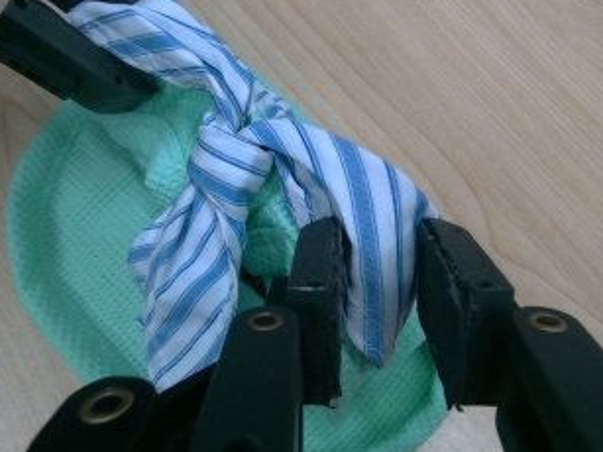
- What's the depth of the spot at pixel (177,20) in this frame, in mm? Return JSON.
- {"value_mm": 124}
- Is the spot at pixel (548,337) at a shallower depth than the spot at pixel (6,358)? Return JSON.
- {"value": true}
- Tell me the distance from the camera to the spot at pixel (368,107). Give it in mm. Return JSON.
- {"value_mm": 188}
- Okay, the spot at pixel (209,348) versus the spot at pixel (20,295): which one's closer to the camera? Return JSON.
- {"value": "spot at pixel (209,348)"}
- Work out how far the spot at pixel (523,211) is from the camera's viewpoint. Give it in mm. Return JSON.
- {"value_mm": 169}
